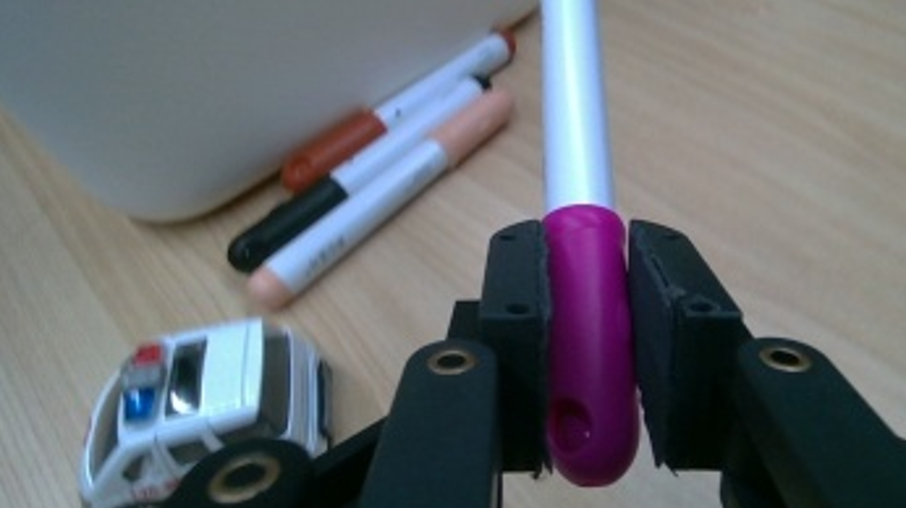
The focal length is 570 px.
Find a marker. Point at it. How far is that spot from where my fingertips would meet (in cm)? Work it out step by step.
Where the fingertips would meet: at (583, 261), depth: about 11.2 cm
Marker: at (328, 239), depth: about 20.2 cm
Ahead = object depth - fingertip depth = 20.2 - 11.2 = 9.0 cm
Right of the fingertips: about -8.3 cm
Down from the fingertips: about -0.2 cm
Distance = sqrt(ahead^2 + right^2 + down^2) = sqrt(9.0^2 + (-8.3)^2 + (-0.2)^2) = 12.2 cm
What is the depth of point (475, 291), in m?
0.20
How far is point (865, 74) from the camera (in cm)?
28.5
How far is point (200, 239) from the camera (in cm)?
21.9
